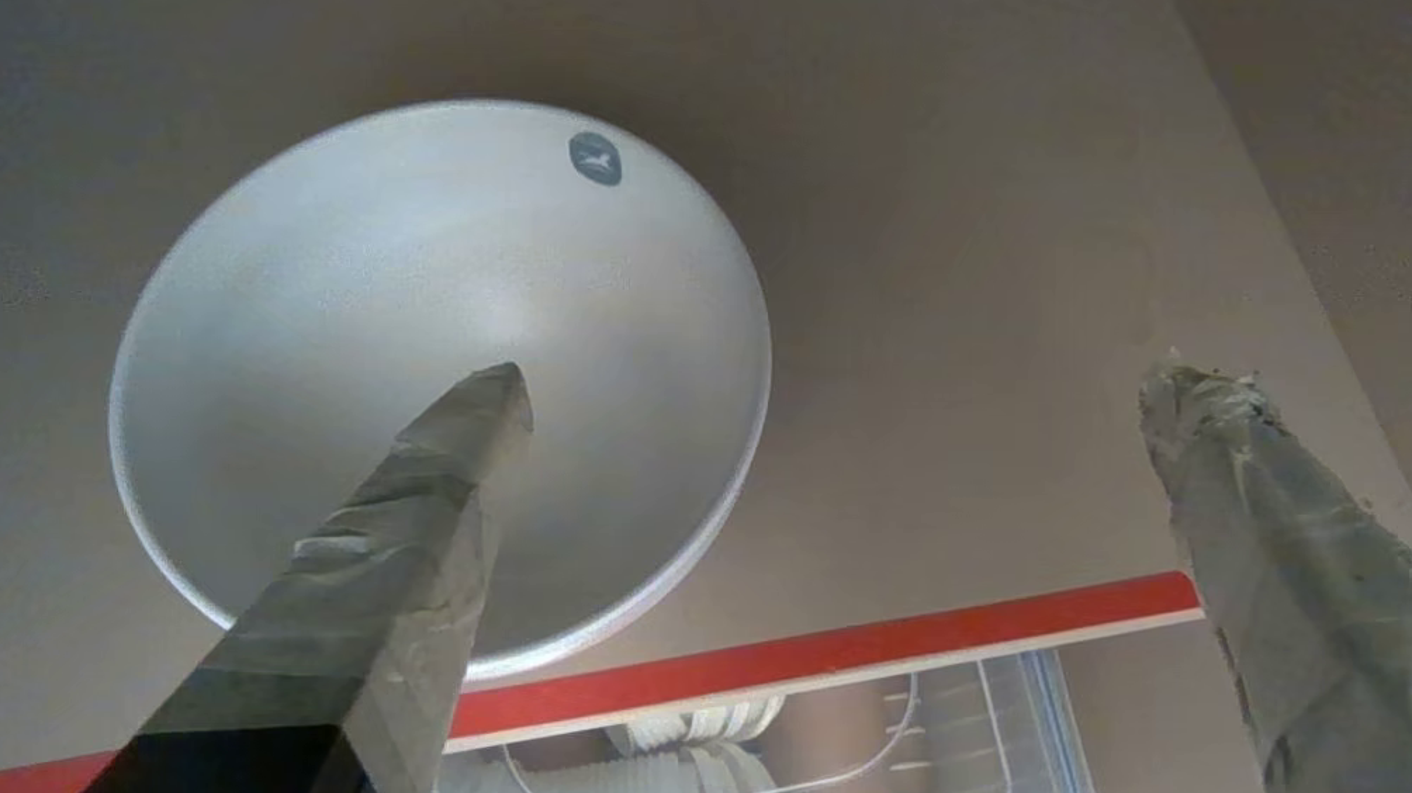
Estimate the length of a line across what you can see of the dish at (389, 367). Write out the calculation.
Actual size: about 12.1 cm
Edge pixels: (133, 312), (755, 446)
Apparent size = sqrt((755 - 133)^2 + (446 - 312)^2) = 636 px
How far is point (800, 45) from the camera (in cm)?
29.4
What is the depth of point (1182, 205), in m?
0.264
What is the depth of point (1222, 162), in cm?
26.8
